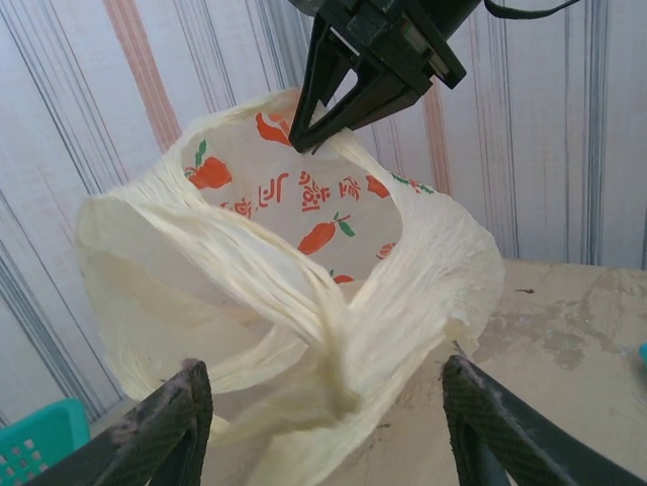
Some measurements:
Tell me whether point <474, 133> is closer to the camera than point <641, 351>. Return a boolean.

False

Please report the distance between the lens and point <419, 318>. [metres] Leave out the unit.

0.170

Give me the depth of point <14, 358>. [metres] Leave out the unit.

0.464

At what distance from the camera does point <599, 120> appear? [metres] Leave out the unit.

0.524

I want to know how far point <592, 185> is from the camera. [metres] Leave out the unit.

0.561

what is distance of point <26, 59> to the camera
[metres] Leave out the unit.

0.457

